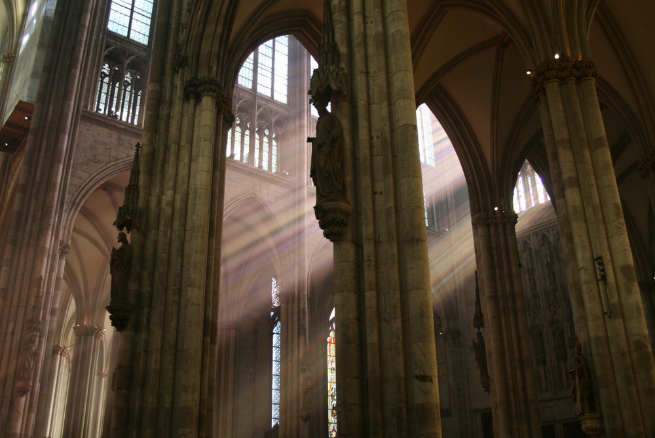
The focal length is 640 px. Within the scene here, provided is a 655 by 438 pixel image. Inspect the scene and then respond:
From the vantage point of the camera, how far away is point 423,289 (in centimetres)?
746

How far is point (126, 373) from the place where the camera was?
1077 cm

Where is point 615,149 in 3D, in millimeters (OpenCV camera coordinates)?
(9350, -2266, 20734)

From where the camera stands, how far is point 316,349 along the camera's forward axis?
92.7 ft

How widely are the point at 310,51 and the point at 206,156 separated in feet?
19.1

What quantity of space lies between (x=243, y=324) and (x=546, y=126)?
64.4ft

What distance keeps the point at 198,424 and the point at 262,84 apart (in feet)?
59.2

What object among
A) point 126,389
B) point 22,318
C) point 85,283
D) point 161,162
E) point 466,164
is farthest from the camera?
point 85,283

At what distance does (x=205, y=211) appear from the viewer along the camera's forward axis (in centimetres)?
1205

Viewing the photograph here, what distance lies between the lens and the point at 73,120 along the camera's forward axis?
19094 millimetres

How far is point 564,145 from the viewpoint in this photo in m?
12.4

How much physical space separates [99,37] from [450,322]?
1808cm

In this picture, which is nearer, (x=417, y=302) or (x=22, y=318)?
(x=417, y=302)

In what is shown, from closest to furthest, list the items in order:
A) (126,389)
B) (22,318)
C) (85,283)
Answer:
1. (126,389)
2. (22,318)
3. (85,283)

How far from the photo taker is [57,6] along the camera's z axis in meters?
20.1

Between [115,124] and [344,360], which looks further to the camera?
[115,124]

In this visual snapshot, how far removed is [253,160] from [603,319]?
16877 mm

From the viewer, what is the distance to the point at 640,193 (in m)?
21.8

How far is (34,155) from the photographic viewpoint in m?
17.8

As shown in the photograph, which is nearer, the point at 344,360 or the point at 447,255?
the point at 344,360

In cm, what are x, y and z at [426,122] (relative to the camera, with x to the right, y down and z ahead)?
(502, -486, 3231)

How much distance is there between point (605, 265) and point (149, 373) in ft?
26.9

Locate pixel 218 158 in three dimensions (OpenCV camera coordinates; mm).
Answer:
(-2342, -1301, 13711)
